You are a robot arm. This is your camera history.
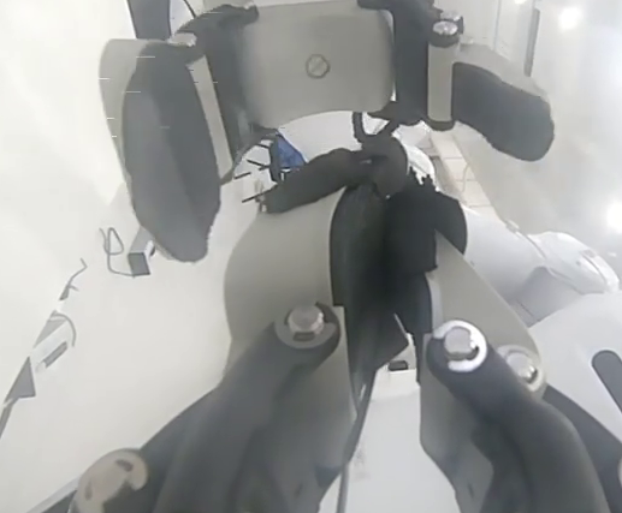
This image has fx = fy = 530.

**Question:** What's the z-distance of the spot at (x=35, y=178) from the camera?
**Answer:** Maybe 50.6 centimetres.

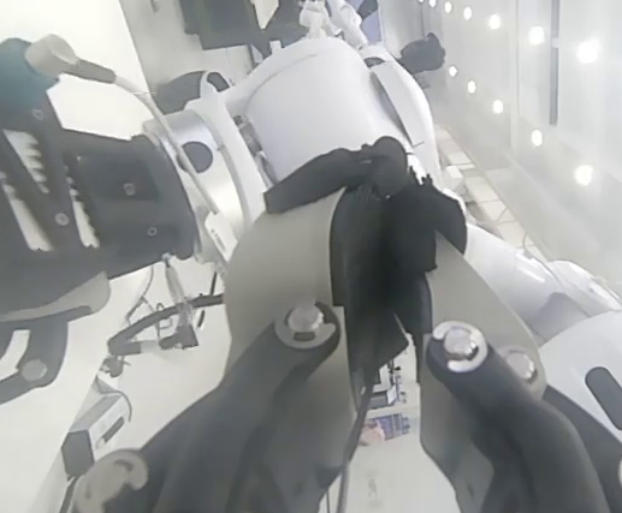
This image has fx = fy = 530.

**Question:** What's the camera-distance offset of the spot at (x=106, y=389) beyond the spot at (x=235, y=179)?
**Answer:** Roughly 173.1 centimetres.

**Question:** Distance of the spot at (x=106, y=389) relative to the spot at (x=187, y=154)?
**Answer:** About 189.3 centimetres, straight-line.

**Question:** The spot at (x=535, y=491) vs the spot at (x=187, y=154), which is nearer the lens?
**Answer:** That's the spot at (x=535, y=491).

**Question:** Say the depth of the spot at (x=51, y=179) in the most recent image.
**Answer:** Close to 15.7 centimetres.

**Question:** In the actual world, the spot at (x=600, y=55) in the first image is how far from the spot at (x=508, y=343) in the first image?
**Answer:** Straight line: 633.9 centimetres.

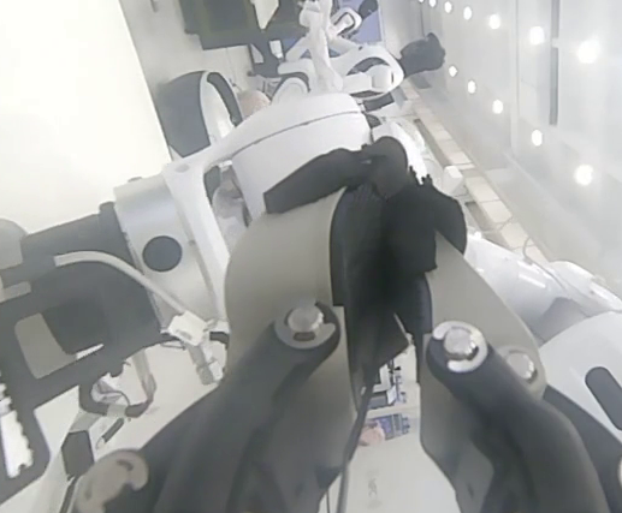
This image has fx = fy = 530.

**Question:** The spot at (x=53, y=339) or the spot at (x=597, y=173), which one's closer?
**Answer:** The spot at (x=53, y=339), it seems.

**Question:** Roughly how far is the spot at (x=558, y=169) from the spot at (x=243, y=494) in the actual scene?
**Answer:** It's about 704.4 centimetres.

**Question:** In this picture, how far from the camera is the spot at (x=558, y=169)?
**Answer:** 625.8 centimetres from the camera.

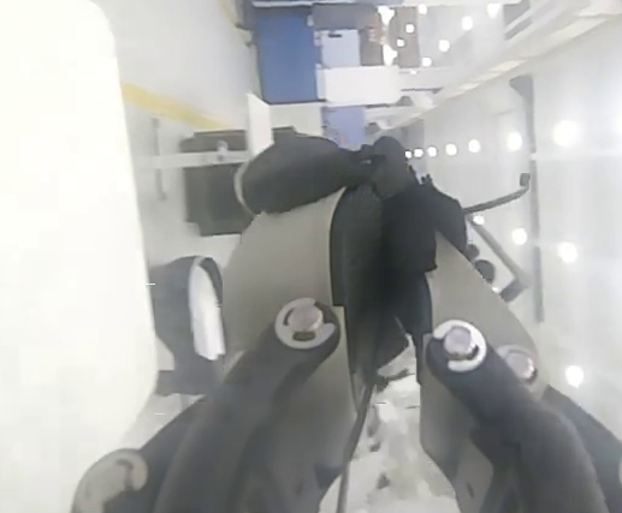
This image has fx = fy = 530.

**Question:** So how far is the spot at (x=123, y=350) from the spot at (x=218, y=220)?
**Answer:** roughly 222.5 centimetres

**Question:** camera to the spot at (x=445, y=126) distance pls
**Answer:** Looks like 761.4 centimetres.

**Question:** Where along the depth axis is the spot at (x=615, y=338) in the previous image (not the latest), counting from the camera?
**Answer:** Looks like 48.1 centimetres.

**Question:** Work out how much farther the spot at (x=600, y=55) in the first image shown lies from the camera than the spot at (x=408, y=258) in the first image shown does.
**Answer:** The spot at (x=600, y=55) in the first image shown is farther by 505.7 centimetres.

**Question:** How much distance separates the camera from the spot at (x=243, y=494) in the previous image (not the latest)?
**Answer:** Looks like 7.6 centimetres.

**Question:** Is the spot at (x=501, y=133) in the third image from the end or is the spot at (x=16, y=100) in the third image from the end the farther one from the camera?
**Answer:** I think the spot at (x=501, y=133) in the third image from the end.

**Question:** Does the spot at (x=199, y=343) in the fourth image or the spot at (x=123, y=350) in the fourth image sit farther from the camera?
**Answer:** The spot at (x=199, y=343) in the fourth image sits farther back.

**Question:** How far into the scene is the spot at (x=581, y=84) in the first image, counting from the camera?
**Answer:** The spot at (x=581, y=84) in the first image sits about 548.2 centimetres away.

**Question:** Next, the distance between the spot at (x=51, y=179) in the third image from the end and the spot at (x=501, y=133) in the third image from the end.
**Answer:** Approximately 761.1 centimetres.

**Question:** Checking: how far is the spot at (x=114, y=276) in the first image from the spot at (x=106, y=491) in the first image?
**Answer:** That's roughly 242.1 centimetres.

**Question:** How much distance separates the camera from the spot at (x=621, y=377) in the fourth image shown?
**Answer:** Estimated at 545.6 centimetres.

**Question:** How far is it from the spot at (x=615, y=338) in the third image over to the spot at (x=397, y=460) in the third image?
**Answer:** Around 23.5 centimetres.

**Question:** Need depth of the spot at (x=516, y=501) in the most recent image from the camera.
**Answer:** 7.2 centimetres, roughly.

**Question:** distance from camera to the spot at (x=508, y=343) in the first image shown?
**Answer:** Roughly 9.2 centimetres.

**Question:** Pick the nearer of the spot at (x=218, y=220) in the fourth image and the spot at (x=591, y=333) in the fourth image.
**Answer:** The spot at (x=218, y=220) in the fourth image is closer.

